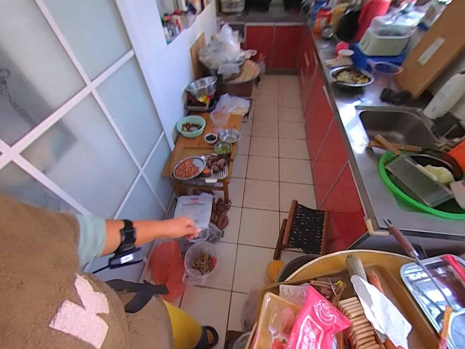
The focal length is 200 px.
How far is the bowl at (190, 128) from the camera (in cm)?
160.6
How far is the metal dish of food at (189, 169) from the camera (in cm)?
135.3
